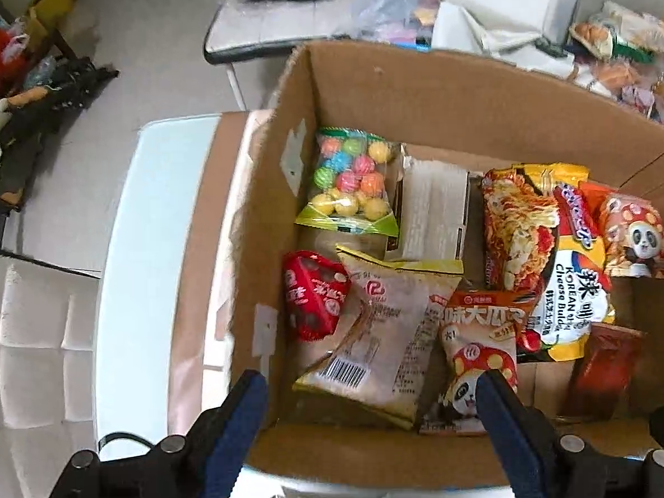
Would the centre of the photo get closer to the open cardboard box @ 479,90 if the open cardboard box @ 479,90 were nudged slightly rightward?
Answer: no
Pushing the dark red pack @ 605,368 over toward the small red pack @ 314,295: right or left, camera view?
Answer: left
